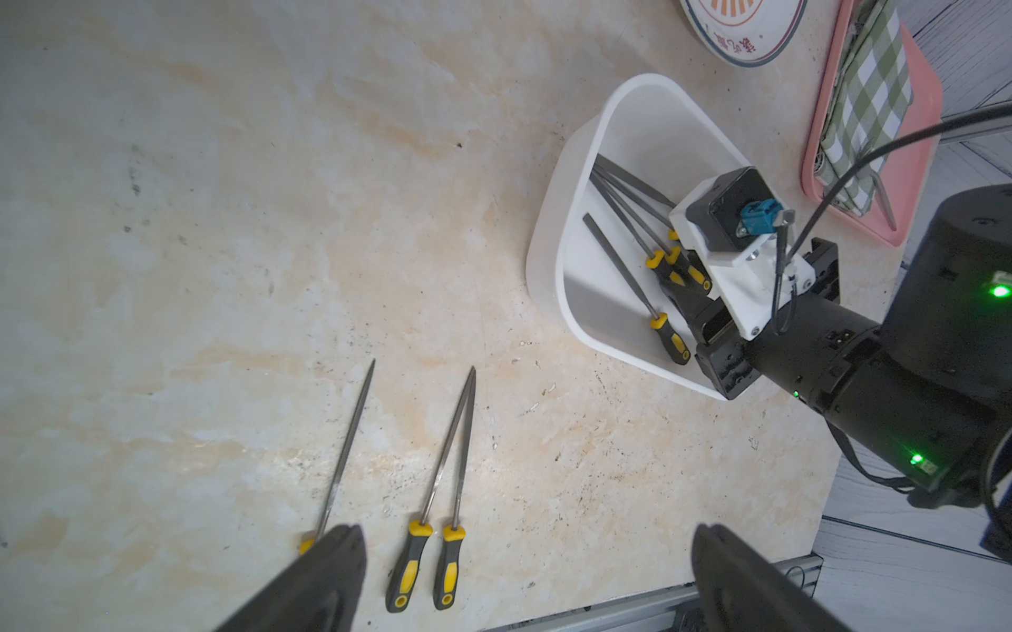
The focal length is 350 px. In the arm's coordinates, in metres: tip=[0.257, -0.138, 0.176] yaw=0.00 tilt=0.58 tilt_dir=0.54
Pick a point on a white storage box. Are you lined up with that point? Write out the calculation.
White storage box: pixel (651, 130)
Spot straight below the gripper: (394, 368)
Error right in the picture ~ 0.181 m
Error up in the picture ~ 0.153 m
Picture right, in the arm's axes = (cos(yaw), sin(yaw)) = (cos(0.00), sin(0.00)) = (1.000, 0.000)
Picture up, in the arm's axes = (-sin(yaw), cos(yaw)) = (0.000, 1.000)
Move = error right * picture right + error up * picture up = 0.181 * (1.000, 0.000) + 0.153 * (0.000, 1.000) = (0.181, 0.153) m
New position = tip + move = (0.257, -0.138) + (0.181, 0.153) = (0.438, 0.015) m
Distance to move = sqrt(0.181**2 + 0.153**2) = 0.237 m
Lined up (within 0.02 m)? 0.237 >= 0.02, so no
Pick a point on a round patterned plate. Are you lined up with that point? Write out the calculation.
Round patterned plate: pixel (746, 29)
Spot straight below the gripper: (394, 368)
Error right in the picture ~ 0.313 m
Error up in the picture ~ 0.256 m
Picture right, in the arm's axes = (cos(yaw), sin(yaw)) = (cos(0.00), sin(0.00)) = (1.000, 0.000)
Picture up, in the arm's axes = (-sin(yaw), cos(yaw)) = (0.000, 1.000)
Move = error right * picture right + error up * picture up = 0.313 * (1.000, 0.000) + 0.256 * (0.000, 1.000) = (0.313, 0.256) m
New position = tip + move = (0.257, -0.138) + (0.313, 0.256) = (0.570, 0.118) m
Distance to move = sqrt(0.313**2 + 0.256**2) = 0.404 m
Lined up (within 0.02 m)? 0.404 >= 0.02, so no
